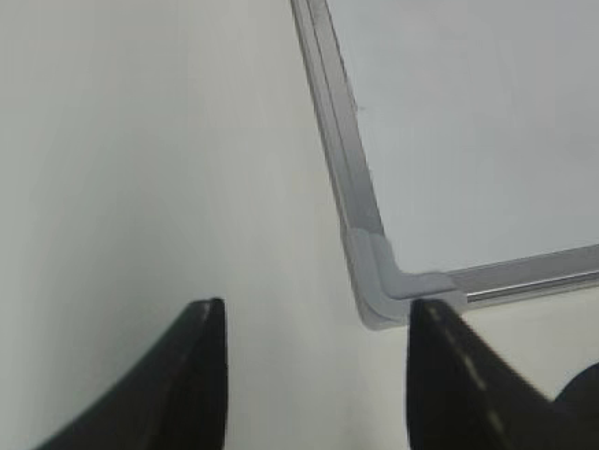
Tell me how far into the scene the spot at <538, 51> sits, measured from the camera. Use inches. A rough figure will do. It's about 15 inches away.
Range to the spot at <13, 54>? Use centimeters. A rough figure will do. Somewhere near 39 centimeters.
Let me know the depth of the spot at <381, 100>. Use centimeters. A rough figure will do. Roughly 37 centimeters.
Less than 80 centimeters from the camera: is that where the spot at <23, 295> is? Yes
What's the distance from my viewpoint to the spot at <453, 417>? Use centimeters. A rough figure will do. The depth is 9 centimeters.
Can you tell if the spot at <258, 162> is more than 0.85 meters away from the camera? No
